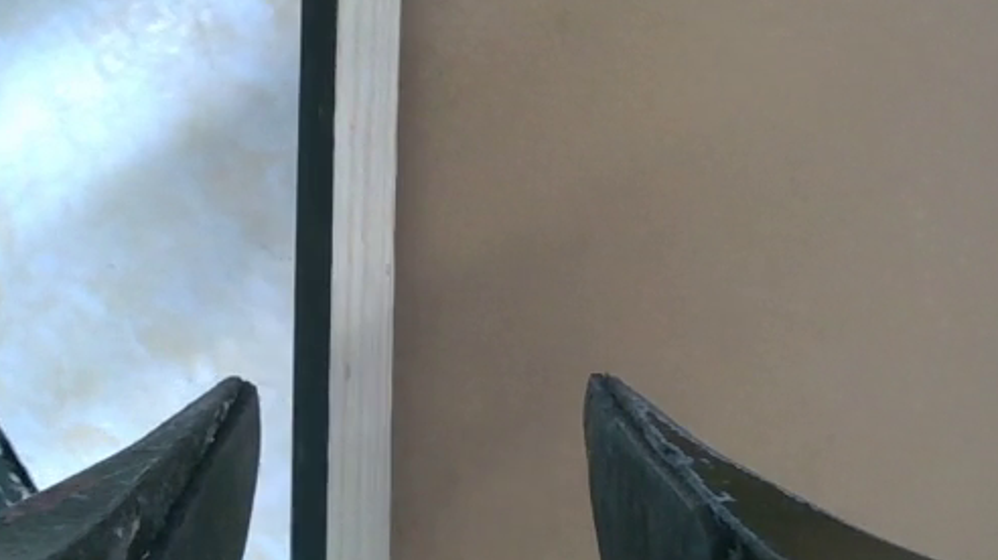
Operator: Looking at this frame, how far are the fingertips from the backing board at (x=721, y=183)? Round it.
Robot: About 5 in.
